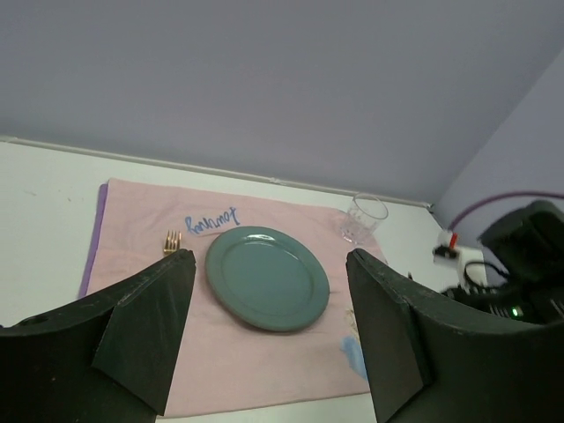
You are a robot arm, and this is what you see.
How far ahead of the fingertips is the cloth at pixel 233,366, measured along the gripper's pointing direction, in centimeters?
5.2 centimeters
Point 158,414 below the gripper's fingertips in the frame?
yes
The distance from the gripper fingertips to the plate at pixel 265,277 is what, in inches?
17.5 inches
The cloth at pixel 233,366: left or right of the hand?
left
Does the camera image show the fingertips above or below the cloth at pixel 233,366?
above
